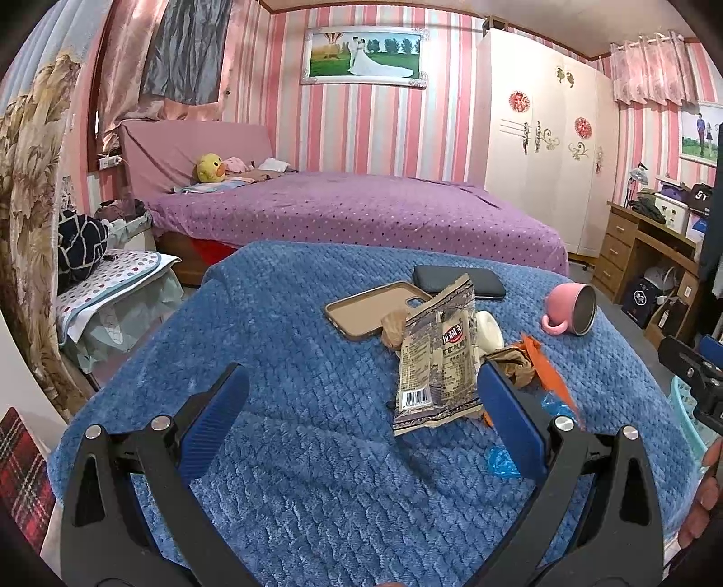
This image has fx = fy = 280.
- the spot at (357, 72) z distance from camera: 2.28 meters
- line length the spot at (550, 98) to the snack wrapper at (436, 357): 2.82 meters
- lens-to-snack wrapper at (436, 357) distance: 0.22 meters
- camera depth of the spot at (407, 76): 2.25 meters
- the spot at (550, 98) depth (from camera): 1.65 meters
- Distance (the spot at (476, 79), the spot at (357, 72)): 1.26 meters
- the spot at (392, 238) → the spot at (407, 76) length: 2.34 meters
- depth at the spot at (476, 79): 2.13 meters
